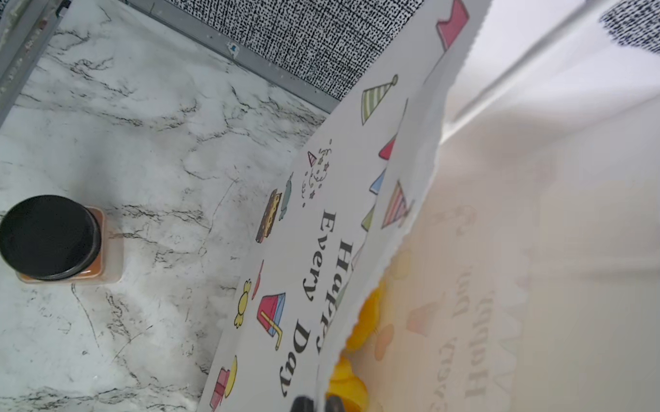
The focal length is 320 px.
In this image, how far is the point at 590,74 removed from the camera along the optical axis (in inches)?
4.51

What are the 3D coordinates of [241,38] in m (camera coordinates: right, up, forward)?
(-0.100, 0.174, 0.365)

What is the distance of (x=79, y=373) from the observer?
0.229m

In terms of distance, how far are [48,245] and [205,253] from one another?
0.449 ft

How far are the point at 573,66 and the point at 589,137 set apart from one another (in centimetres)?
3.8

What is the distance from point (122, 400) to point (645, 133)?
34.3 cm

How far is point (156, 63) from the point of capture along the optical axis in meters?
0.307

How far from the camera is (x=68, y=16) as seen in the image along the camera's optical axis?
0.923 ft

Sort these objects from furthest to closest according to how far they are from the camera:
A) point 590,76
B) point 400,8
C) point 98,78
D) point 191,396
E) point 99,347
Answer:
point 400,8 > point 98,78 > point 191,396 > point 99,347 > point 590,76

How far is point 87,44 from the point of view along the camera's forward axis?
0.283 metres

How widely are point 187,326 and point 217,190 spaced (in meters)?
0.120

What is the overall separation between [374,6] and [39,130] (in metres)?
0.312

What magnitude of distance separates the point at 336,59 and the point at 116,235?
0.281m

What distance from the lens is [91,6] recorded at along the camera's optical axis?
0.957 feet

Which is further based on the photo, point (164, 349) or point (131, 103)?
point (131, 103)

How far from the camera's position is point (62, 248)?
161mm

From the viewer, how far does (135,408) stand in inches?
9.44

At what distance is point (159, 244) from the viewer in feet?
0.897

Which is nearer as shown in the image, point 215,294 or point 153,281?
point 153,281

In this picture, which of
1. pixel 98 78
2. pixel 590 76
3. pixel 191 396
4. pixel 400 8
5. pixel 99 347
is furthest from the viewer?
pixel 400 8

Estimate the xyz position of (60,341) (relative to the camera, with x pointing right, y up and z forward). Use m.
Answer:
(-0.207, -0.097, 0.228)

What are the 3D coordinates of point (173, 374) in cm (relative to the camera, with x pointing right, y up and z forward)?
(-13.2, -13.4, 25.7)

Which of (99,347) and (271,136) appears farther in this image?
(271,136)
